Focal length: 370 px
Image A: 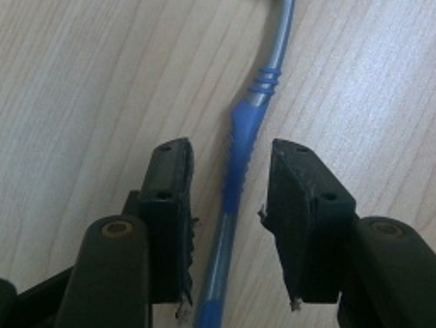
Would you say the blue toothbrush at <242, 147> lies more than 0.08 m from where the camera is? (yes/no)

yes

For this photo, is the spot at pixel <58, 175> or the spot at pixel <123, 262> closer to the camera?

spot at pixel <123, 262>

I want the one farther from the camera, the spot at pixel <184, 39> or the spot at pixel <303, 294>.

spot at pixel <184, 39>

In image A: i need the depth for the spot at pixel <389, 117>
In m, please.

0.135

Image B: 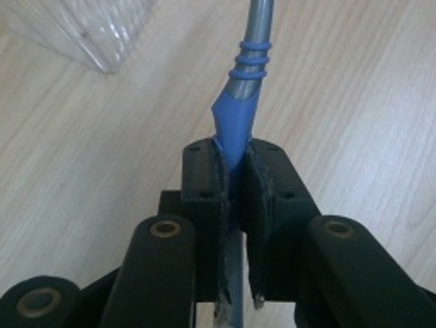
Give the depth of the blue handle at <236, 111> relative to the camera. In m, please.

0.096

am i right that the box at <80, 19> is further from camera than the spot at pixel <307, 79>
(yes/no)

no

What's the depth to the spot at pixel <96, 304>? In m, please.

0.064

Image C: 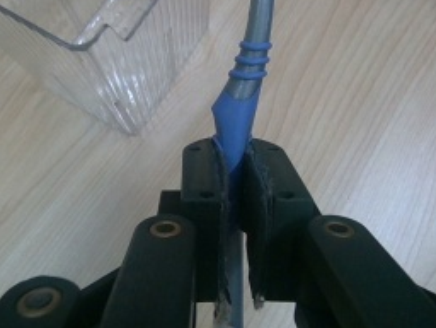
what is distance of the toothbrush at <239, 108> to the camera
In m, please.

0.095

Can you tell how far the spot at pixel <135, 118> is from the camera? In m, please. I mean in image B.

0.212

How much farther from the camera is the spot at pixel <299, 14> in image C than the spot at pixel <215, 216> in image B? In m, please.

0.186

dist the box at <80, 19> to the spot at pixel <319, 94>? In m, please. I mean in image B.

0.132

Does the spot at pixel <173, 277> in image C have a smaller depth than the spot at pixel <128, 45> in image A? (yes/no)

yes

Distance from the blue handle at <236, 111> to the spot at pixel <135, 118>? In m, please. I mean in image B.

0.128

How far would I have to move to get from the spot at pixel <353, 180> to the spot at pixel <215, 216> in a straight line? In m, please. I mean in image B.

0.146

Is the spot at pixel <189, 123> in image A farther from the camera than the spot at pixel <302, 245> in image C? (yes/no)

yes

